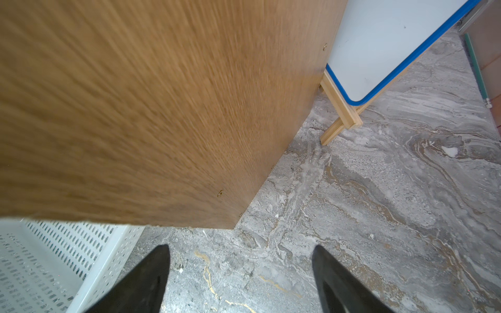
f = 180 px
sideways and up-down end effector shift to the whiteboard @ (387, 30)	right by 17.0cm / up by 11.8cm
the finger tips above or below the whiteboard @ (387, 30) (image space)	below
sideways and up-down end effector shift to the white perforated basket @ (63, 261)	left by 34.8cm / down by 23.7cm
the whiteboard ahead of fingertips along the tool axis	18.4cm
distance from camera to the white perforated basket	34.0cm
